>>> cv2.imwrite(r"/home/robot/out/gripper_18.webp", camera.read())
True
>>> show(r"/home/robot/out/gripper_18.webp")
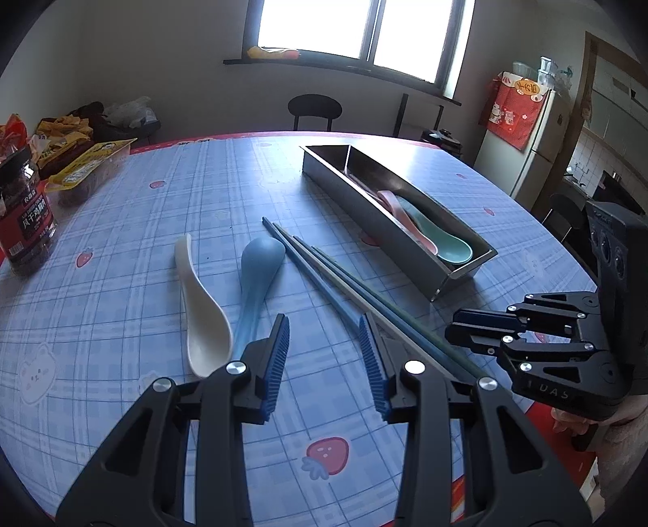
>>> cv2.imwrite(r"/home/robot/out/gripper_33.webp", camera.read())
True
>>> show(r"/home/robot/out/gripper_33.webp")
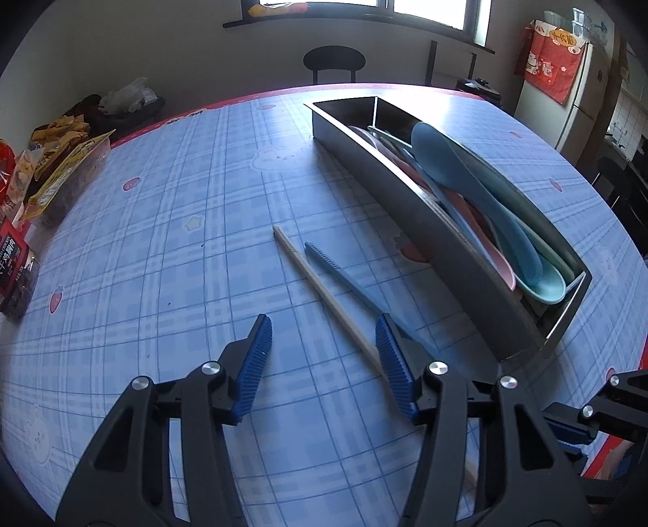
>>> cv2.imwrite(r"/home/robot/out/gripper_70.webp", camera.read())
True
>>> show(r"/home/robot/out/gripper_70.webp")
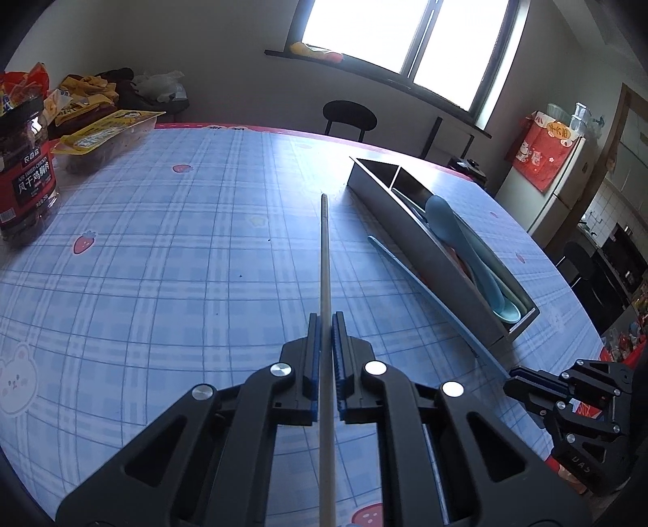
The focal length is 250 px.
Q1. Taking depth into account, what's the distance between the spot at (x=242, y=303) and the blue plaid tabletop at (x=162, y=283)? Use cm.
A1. Around 6.1 centimetres, point to point.

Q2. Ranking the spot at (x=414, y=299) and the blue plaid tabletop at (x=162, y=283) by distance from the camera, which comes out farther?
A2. My answer is the spot at (x=414, y=299).

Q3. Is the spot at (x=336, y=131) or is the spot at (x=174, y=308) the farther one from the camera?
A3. Looks like the spot at (x=336, y=131).

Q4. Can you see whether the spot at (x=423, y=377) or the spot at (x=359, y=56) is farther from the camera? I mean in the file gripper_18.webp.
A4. My answer is the spot at (x=359, y=56).

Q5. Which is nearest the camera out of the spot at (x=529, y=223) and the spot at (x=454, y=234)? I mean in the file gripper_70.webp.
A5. It's the spot at (x=454, y=234).

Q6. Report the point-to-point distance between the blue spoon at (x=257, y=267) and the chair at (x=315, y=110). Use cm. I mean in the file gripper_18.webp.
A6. Just about 105.6 centimetres.

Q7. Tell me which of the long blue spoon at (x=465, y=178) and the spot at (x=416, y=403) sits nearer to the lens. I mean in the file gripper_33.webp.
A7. The spot at (x=416, y=403) is nearer.

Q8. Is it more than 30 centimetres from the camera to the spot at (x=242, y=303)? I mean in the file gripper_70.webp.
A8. No

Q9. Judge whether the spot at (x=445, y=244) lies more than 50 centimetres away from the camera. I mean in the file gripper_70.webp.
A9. No

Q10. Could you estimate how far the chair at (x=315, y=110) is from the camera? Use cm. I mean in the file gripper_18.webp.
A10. It's roughly 99.4 centimetres from the lens.

